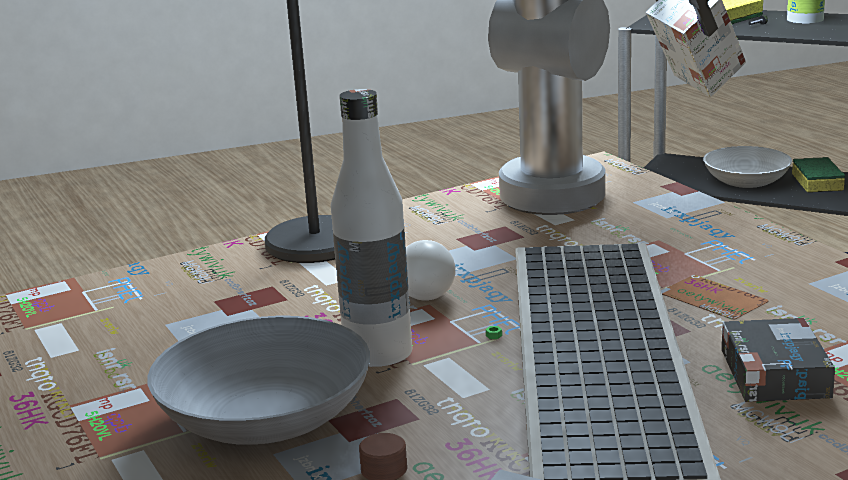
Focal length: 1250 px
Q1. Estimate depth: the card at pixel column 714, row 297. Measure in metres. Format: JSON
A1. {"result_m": 1.154}

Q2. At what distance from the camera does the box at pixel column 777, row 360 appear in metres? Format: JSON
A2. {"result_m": 0.980}

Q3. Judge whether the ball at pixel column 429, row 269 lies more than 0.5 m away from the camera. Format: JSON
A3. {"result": true}

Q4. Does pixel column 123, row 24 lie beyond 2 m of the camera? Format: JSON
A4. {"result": true}

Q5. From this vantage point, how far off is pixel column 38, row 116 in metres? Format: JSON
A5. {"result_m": 3.966}

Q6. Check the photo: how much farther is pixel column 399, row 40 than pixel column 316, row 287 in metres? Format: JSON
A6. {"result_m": 2.994}

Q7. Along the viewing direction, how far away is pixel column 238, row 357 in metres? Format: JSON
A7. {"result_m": 1.051}

